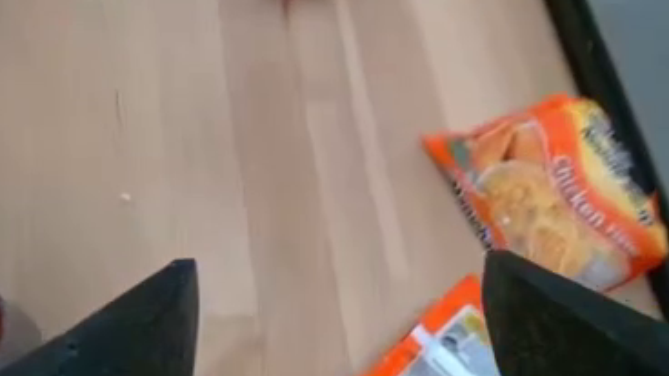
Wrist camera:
Input: what depth is the noodle packets near (549, 202) at
I need it in meters. Digits only.
Output: 0.355
Input: Tell me how far into the scene the surface at (60, 2) sits, measured from the camera. I need it in meters. Digits only.
Output: 0.402
Input: From where the camera sits, does the surface at (357, 75) lie nearer than the surface at (311, 296)? Write 1 for yes and 0 for no.
Output: 0
Input: How far is the surface at (255, 138) from me, looking through this camera, in meters? Digits only.
Output: 0.381
Input: Give the depth of the surface at (117, 108) relative to the camera. I need it in meters. Digits only.
Output: 0.376
Input: Please report the distance between the lens and the surface at (546, 329). I need it in meters. Digits only.
Output: 0.088
Input: What is the Euclidean distance between the noodle packets near (549, 202) and the surface at (60, 2), in meters? Digits only.
Output: 0.349
Input: For this image, is the surface at (499, 189) less than 0.24 metres away from the camera? Write 1 for yes and 0 for no.
Output: 0
